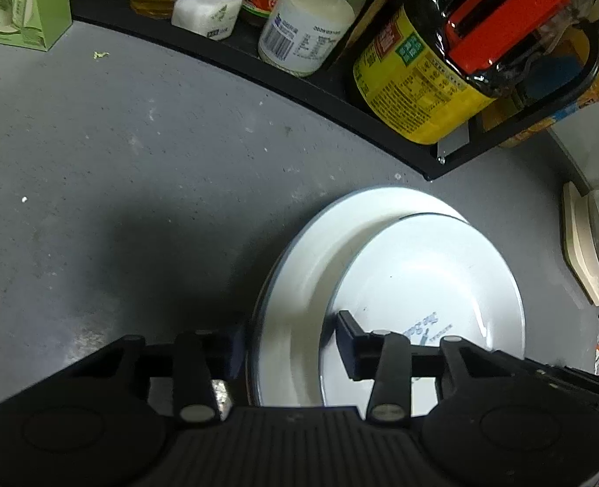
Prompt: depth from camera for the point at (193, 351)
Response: About 8.7 centimeters

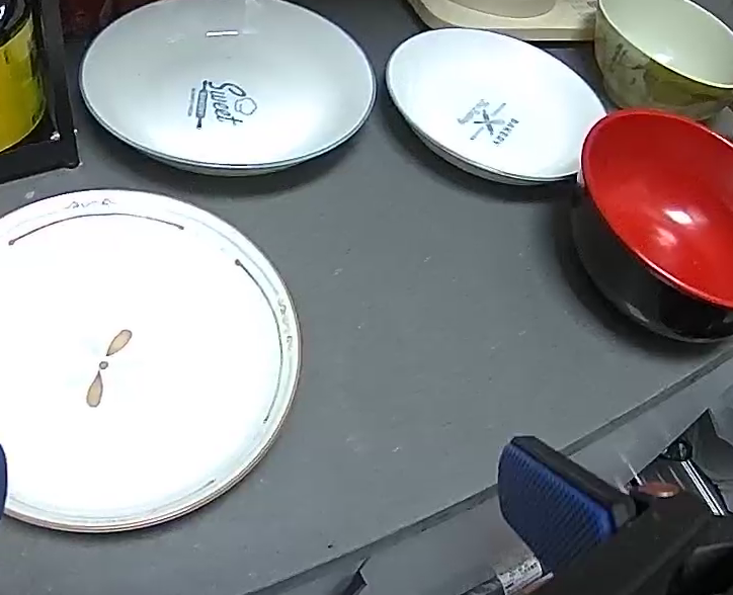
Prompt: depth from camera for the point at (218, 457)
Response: About 34.2 centimeters

